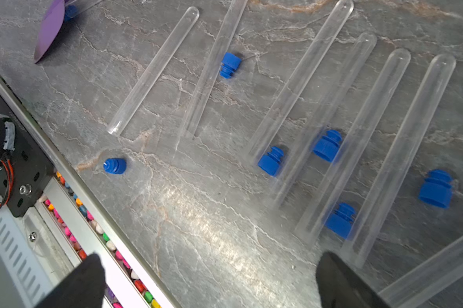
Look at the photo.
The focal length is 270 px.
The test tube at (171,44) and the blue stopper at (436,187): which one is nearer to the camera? blue stopper
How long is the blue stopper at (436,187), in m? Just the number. 0.023
